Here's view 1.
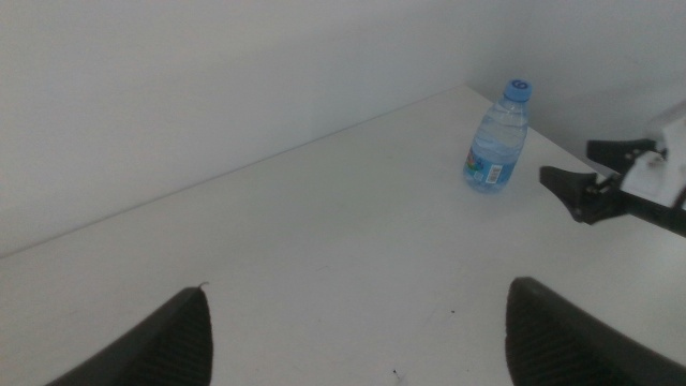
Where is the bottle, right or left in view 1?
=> right
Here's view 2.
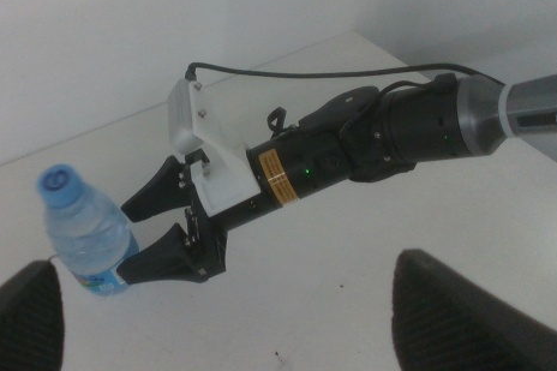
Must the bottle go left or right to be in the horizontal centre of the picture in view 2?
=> right
